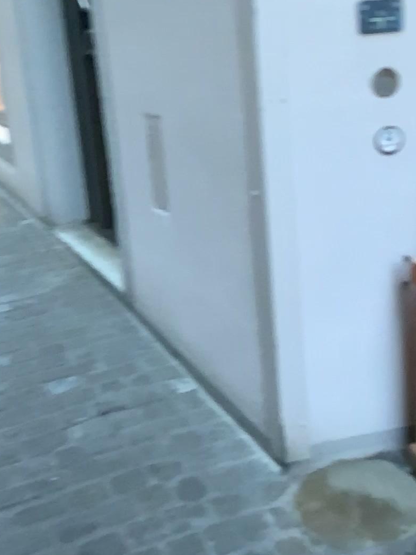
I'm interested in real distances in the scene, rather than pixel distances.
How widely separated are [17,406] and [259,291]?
38.4 inches

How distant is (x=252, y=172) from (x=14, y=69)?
2796mm

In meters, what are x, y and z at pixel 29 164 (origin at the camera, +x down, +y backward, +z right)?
(-0.62, -4.63, -0.97)

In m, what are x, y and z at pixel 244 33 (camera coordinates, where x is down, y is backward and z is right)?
(-0.57, -1.94, 0.08)

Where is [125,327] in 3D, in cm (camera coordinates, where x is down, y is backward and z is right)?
(19, -321, -31)

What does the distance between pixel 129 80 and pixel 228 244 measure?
0.89 m

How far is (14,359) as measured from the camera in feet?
9.88

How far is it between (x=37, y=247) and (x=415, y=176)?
2684 millimetres

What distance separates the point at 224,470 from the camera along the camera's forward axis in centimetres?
222

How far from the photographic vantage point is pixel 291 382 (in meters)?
2.10

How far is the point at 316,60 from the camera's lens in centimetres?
189

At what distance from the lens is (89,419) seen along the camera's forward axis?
2.55 metres

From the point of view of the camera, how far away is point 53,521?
2.09 metres

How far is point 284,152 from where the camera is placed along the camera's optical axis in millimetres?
1931

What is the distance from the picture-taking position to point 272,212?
1.96 metres

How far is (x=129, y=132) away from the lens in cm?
290
